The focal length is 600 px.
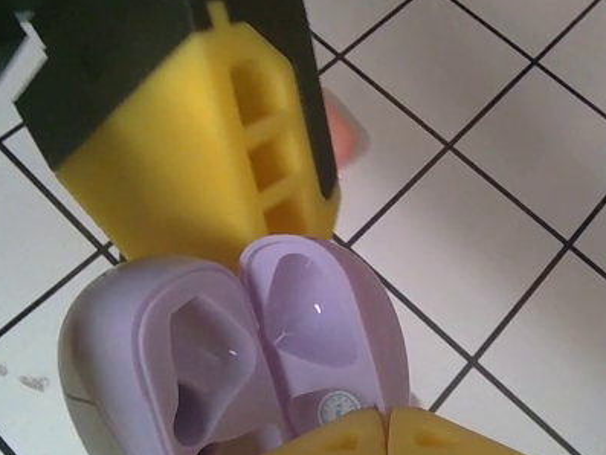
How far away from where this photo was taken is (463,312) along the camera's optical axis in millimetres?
348

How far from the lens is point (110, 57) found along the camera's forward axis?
103mm

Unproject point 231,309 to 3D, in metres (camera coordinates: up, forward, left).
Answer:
(-0.012, 0.090, 0.010)

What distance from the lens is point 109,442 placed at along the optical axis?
9.0 cm

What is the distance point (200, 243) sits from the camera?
107 mm

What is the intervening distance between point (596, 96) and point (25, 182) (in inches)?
14.95

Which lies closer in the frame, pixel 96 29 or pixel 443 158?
pixel 96 29

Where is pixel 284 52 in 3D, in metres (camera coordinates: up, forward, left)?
(0.030, 0.105, 0.003)

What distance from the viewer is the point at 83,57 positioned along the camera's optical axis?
0.108m

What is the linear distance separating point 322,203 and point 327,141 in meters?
0.012

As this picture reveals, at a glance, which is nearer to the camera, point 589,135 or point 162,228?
point 162,228

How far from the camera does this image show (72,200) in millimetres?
376

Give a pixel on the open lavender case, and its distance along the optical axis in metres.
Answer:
[244, 354], 0.093 metres

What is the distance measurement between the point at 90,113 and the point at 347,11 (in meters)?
0.355

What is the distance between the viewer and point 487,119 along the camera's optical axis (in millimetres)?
399

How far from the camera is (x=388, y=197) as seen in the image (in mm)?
376

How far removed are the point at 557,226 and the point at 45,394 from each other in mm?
311

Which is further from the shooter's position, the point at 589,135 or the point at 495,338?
the point at 589,135
